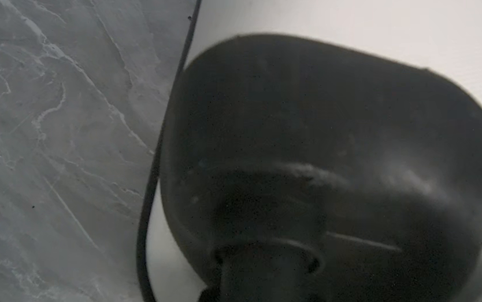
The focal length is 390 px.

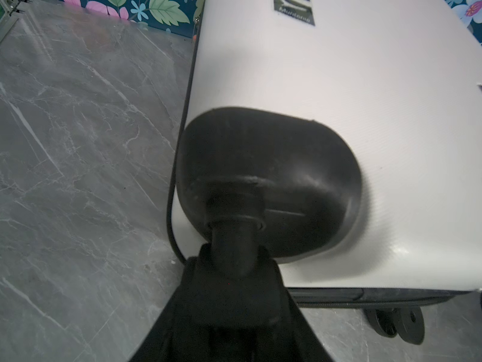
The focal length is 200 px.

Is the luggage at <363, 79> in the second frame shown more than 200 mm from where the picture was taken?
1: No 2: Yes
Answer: 1
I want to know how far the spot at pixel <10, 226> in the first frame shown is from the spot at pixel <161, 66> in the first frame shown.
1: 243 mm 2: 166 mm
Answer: 2
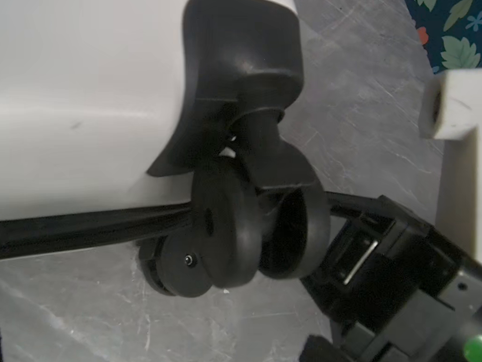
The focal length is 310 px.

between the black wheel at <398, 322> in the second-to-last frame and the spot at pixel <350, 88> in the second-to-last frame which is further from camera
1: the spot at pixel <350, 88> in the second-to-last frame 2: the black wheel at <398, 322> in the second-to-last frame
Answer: 2
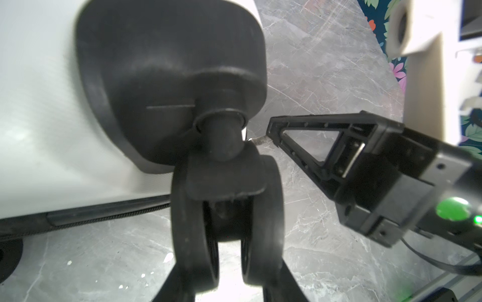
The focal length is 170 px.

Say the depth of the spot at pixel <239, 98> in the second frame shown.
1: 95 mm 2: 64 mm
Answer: 1
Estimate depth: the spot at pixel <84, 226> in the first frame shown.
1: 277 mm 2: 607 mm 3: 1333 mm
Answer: 1
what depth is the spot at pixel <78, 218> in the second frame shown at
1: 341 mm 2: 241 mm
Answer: 2
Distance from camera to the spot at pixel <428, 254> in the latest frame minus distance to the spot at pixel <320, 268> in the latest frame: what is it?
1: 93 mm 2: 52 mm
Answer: 2
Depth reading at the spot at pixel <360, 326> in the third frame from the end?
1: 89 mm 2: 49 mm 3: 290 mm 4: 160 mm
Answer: 3
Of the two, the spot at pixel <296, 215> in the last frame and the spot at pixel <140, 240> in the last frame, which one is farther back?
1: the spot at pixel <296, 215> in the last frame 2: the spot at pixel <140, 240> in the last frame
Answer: 1
